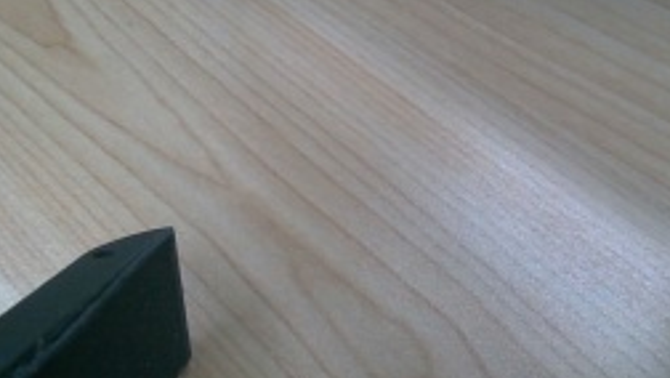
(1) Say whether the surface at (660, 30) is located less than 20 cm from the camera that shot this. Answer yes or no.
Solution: Yes.
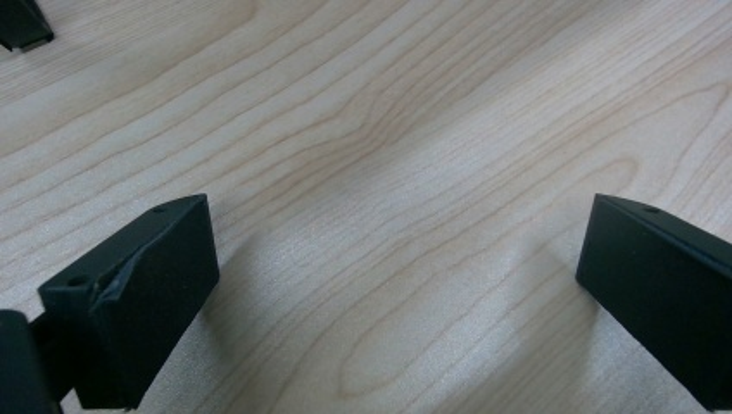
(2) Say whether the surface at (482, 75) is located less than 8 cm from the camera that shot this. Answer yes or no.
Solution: No.
